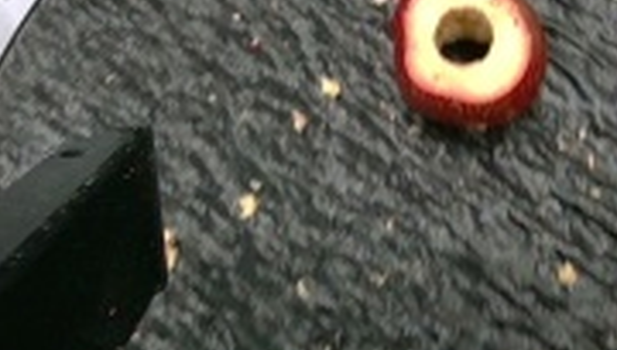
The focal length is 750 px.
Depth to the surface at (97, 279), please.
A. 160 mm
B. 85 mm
B
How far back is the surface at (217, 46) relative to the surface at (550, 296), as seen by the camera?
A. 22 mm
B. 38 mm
A
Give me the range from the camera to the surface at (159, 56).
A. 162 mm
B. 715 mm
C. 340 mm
A
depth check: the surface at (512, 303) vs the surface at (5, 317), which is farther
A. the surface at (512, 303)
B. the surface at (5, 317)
A
